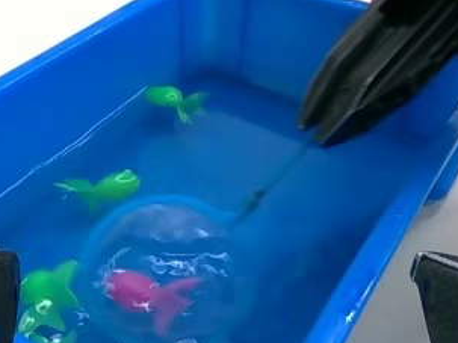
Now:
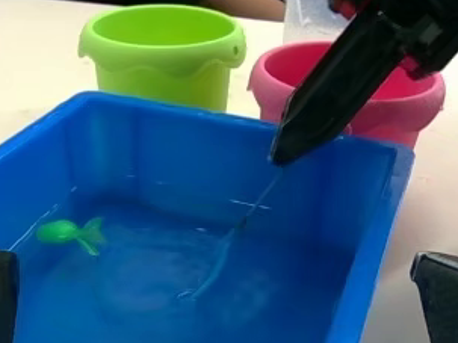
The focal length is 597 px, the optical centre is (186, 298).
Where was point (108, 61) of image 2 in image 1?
out of view
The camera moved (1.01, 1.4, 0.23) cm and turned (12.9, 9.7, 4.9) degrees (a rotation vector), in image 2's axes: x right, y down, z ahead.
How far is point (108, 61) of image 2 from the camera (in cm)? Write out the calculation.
Same point in image 1: out of view, so can't triangulate
Depth by eye ≈ 37.1 cm
